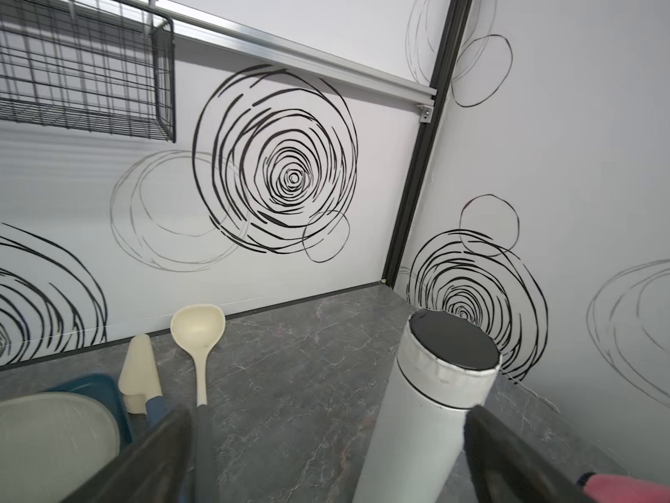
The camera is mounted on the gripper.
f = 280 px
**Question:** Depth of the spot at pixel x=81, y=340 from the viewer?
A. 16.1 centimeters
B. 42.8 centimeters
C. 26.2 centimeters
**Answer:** B

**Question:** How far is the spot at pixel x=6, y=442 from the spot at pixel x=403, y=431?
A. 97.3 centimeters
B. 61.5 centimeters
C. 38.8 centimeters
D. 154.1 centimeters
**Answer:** C

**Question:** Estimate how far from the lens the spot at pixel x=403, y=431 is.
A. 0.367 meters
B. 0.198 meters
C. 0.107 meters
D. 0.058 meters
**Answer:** B

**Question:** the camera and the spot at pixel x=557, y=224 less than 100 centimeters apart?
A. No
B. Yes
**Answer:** B

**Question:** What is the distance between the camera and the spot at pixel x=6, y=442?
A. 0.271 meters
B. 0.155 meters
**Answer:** A

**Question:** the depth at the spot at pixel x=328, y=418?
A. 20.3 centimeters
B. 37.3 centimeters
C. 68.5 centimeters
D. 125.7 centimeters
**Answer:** B

